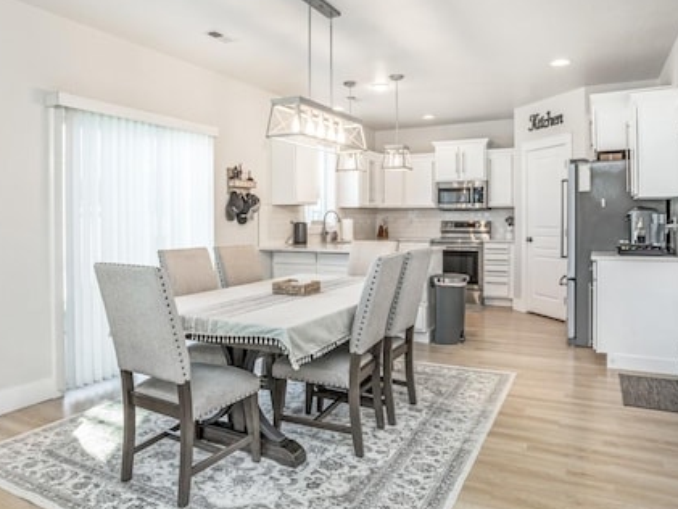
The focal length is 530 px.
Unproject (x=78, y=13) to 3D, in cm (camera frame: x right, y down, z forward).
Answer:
(-173, -160, 331)

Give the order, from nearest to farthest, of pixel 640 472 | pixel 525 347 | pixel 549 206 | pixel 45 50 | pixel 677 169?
pixel 640 472 → pixel 45 50 → pixel 677 169 → pixel 525 347 → pixel 549 206

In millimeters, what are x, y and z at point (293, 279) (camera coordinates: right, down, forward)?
(-302, 158, 3472)

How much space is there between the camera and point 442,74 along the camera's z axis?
16.4 feet

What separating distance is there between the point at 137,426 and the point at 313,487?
1.23 m

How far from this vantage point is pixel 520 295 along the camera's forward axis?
6.73 metres

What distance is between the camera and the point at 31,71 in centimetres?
323

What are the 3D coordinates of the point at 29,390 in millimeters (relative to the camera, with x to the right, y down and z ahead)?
(-2000, 874, 3362)

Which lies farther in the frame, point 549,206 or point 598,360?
point 549,206

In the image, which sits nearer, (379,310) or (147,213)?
(379,310)

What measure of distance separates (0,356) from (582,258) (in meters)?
4.73

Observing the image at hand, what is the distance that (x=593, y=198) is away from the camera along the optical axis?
488 centimetres

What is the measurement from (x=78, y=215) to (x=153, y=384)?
1.79m

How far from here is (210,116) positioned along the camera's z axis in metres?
4.72

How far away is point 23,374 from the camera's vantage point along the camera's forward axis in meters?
3.34

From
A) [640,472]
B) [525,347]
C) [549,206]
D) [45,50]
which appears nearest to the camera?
[640,472]

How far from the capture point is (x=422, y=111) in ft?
22.5

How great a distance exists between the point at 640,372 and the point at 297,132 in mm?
3160

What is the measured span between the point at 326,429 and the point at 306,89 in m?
3.75

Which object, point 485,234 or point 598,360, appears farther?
point 485,234

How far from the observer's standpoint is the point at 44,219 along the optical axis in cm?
339

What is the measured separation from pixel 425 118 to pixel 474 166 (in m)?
0.95

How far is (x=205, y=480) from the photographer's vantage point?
242 centimetres
